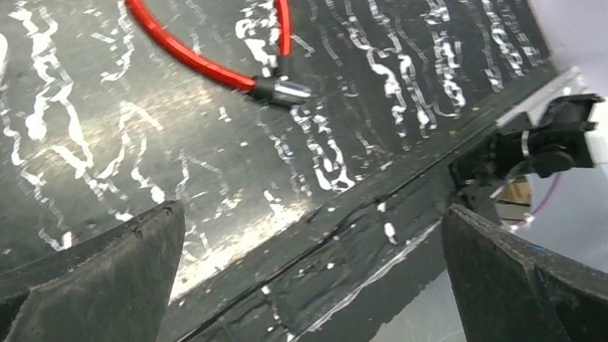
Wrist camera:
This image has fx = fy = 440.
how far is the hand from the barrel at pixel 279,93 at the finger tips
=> Roughly 31.2 centimeters.
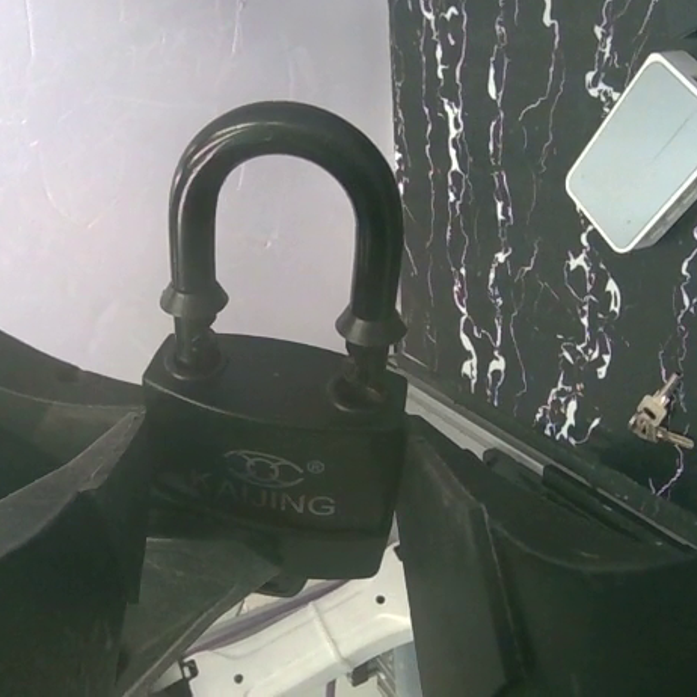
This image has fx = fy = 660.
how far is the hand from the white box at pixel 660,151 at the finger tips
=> Roughly 34.3 centimeters.
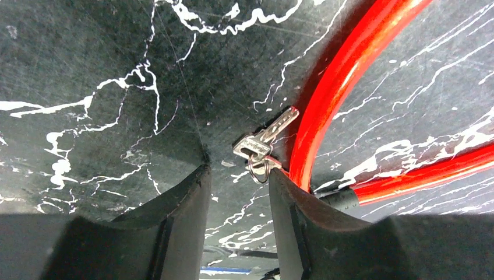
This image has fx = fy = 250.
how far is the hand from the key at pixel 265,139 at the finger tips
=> Roughly 2.9 centimeters.
